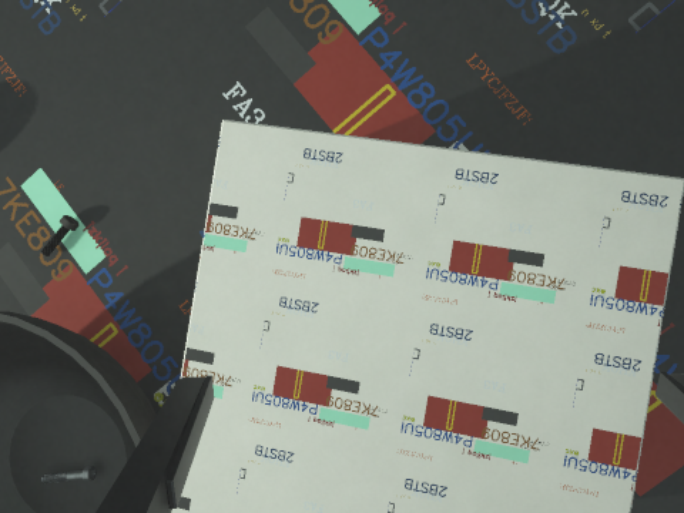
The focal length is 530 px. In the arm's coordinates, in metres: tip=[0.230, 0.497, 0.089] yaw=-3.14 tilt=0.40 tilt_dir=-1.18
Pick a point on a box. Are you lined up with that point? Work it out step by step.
Box: pixel (423, 328)
Going straight down, the gripper lands at: (429, 349)
Offset right in the picture ≈ -0.001 m
Offset up in the picture ≈ 0.007 m
Picture right, in the arm's axes = (cos(yaw), sin(yaw)) = (cos(-3.14), sin(-3.14)) = (-1.000, -0.002)
Picture up, in the arm's axes = (-sin(yaw), cos(yaw)) = (0.002, -1.000)
Move = offset right · picture right + offset up · picture up = -0.001 · (-1.000, -0.002) + 0.007 · (0.002, -1.000) = (0.001, -0.007) m
Goal = tip + move = (0.230, 0.497) + (0.001, -0.007) = (0.231, 0.490) m
Length of the move = √(0.001² + (-0.007)²) = 0.007 m
Lined up (within 0.02 m)? 0.007 < 0.02, so yes
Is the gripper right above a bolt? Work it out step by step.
Bolt: pixel (60, 234)
Going straight down, the gripper lands at: (429, 349)
Offset right in the picture ≈ -0.198 m
Offset up in the picture ≈ 0.045 m
Picture right, in the arm's axes = (cos(yaw), sin(yaw)) = (cos(-3.14), sin(-3.14)) = (-1.000, -0.002)
Picture up, in the arm's axes = (-sin(yaw), cos(yaw)) = (0.002, -1.000)
Move = offset right · picture right + offset up · picture up = -0.198 · (-1.000, -0.002) + 0.045 · (0.002, -1.000) = (0.198, -0.045) m
Goal = tip + move = (0.230, 0.497) + (0.198, -0.045) = (0.428, 0.452) m
Length of the move = √(0.198² + (-0.045)²) = 0.203 m
Lined up (within 0.02 m)? 0.203 ≥ 0.02, so no
